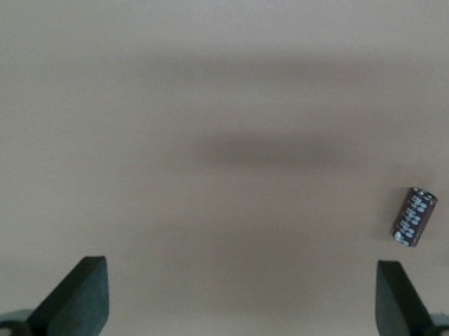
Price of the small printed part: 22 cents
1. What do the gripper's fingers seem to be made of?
They look like they are made of dark plastic or rubber.
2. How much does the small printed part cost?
22 cents
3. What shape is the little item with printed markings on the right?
A short cylinder
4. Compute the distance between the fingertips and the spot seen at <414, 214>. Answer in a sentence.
The gap is 15.3 in.
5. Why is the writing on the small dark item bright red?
The writing isn't red; it is white or pale silver.
